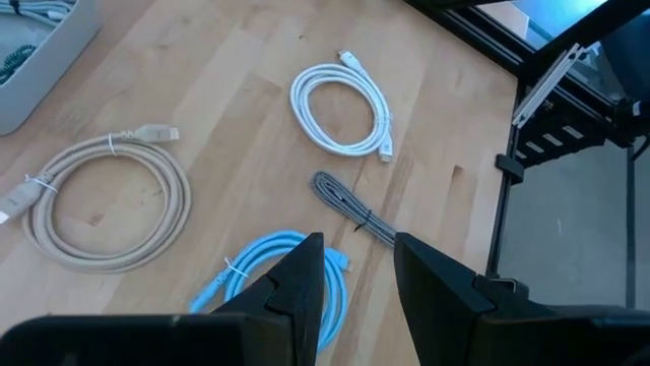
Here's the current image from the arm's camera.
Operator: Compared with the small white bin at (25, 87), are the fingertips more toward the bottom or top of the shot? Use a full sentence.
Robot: The fingertips are nearer the bottom of the shot than the small white bin at (25, 87).
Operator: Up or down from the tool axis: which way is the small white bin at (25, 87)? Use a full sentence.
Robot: In gripper coordinates, pointing straight at the small white bin at (25, 87) requires the gripper to move up.
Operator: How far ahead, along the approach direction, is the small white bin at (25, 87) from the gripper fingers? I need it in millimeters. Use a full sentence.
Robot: Along the tool axis, the small white bin at (25, 87) sits beyond the tool tip by 222 millimeters.
